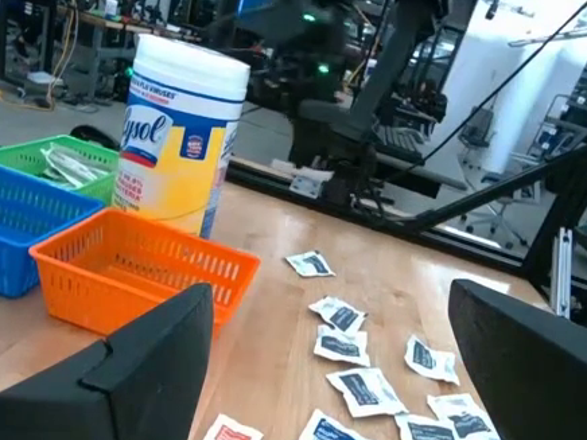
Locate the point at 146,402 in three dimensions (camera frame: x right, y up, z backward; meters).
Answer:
(-0.023, -0.029, -0.069)

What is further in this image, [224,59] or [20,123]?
[20,123]

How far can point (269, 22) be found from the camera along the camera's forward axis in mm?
511

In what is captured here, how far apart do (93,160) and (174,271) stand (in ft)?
0.698

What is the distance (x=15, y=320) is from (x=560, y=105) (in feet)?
13.363

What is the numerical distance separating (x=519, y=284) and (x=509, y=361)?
718mm

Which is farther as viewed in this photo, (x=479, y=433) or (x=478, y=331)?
(x=479, y=433)

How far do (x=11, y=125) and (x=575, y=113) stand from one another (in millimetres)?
4268

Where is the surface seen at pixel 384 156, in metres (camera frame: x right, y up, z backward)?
(0.224, 0.156, -1.079)

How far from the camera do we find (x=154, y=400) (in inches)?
2.81

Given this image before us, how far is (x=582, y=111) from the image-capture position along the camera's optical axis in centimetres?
347.2

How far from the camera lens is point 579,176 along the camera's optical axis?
2.264ft

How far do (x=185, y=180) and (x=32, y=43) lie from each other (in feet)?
14.453

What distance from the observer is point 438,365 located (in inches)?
16.57

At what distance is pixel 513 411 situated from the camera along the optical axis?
8.1 cm

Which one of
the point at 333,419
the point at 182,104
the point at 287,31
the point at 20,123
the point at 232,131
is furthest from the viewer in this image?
the point at 20,123

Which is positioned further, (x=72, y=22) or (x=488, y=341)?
(x=72, y=22)

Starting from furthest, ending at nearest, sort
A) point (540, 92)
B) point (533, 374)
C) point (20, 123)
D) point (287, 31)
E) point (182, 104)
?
point (540, 92), point (20, 123), point (287, 31), point (182, 104), point (533, 374)

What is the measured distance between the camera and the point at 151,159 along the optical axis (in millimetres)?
387

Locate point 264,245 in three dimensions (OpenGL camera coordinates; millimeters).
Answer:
(-38, -33, -563)

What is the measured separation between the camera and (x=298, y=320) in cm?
42.6

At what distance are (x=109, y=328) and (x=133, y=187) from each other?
0.447 feet

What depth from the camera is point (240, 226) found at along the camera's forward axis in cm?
59.5
